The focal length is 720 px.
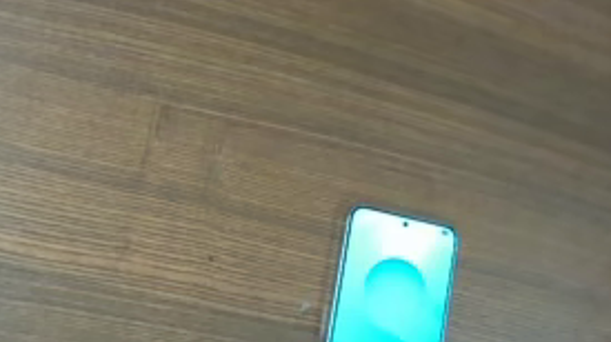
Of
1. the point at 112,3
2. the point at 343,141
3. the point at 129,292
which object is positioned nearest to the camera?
the point at 129,292

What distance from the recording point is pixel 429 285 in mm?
425

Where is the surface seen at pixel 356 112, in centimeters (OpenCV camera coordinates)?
(3.0, -3.4, 43.9)

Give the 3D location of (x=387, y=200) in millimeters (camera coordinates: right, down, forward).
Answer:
(48, 19, 435)

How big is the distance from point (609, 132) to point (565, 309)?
0.126 m

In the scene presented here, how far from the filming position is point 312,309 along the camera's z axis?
406mm

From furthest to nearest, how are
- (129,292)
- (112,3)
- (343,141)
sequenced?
(343,141), (112,3), (129,292)

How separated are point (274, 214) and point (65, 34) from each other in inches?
5.87

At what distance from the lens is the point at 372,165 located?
1.431 ft

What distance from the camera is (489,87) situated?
475mm

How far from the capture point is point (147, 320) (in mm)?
374

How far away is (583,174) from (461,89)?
0.102m

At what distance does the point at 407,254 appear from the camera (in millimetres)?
423

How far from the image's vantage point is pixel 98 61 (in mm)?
393

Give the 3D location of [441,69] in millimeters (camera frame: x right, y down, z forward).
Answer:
(83, -61, 465)

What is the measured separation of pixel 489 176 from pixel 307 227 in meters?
0.127

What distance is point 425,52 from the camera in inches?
18.24

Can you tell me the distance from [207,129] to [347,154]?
8.5cm

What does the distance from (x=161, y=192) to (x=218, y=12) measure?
0.361 ft

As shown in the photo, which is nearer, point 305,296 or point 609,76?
point 305,296

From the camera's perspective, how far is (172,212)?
390mm

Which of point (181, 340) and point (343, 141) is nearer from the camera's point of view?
point (181, 340)

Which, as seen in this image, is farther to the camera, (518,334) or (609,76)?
(609,76)
